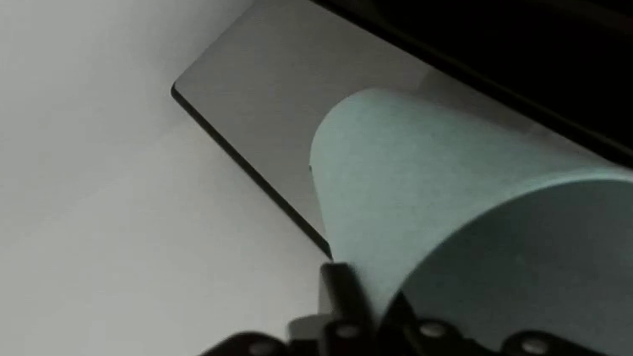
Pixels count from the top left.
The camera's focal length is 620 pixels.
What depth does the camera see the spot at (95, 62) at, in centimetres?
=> 72.5 centimetres
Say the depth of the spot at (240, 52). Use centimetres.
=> 72.2 centimetres
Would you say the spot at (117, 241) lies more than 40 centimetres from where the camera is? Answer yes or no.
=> Yes
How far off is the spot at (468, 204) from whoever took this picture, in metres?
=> 0.142 metres
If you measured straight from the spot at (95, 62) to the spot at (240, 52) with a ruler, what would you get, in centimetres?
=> 17.4 centimetres
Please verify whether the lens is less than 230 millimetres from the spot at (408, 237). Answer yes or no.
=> Yes
